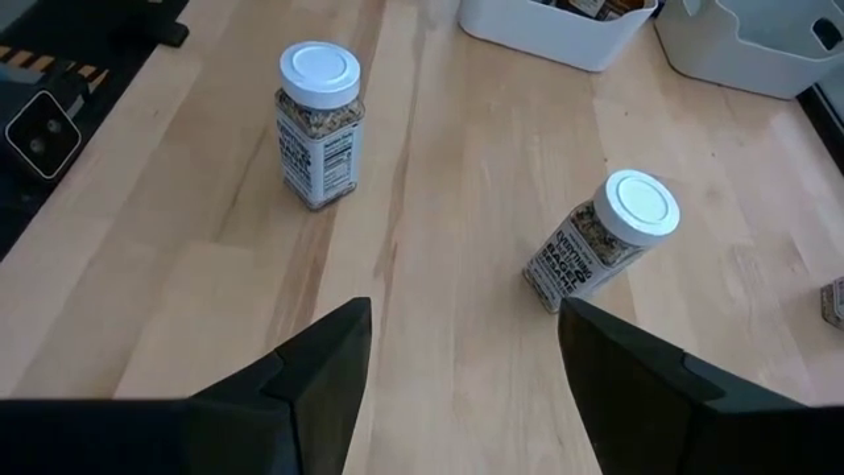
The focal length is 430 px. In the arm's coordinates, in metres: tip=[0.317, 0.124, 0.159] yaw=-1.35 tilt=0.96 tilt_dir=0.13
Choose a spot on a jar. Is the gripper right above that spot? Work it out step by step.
Jar: pixel (625, 219)
Where the gripper would land: (400, 430)
Error right in the image: about 0.107 m
Error up in the image: about 0.090 m
Image right, in the arm's axes = (cos(yaw), sin(yaw)) = (cos(-1.35), sin(-1.35)) = (0.219, -0.976)
Image up, in the arm's axes = (-sin(yaw), cos(yaw)) = (0.976, 0.219)
Move = error right * image right + error up * image up = 0.107 * (0.219, -0.976) + 0.090 * (0.976, 0.219) = (0.111, -0.085) m
New position = tip + move = (0.317, 0.124) + (0.111, -0.085) = (0.428, 0.039) m
Distance to move = sqrt(0.111^2 + (-0.085)^2) = 0.140 m
Lined up (within 0.02 m)? 0.140 >= 0.02, so no
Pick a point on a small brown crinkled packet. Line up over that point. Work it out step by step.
Small brown crinkled packet: pixel (834, 290)
Where the gripper would land: (400, 430)
Error right in the image: about 0.364 m
Error up in the image: about 0.120 m
Image right, in the arm's axes = (cos(yaw), sin(yaw)) = (cos(-1.35), sin(-1.35)) = (0.219, -0.976)
Image up, in the arm's axes = (-sin(yaw), cos(yaw)) = (0.976, 0.219)
Move = error right * image right + error up * image up = 0.364 * (0.219, -0.976) + 0.120 * (0.976, 0.219) = (0.197, -0.329) m
New position = tip + move = (0.317, 0.124) + (0.197, -0.329) = (0.514, -0.205) m
Distance to move = sqrt(0.197^2 + (-0.329)^2) = 0.383 m
Lined up to begin with (within 0.02 m)? 0.383 >= 0.02, so no
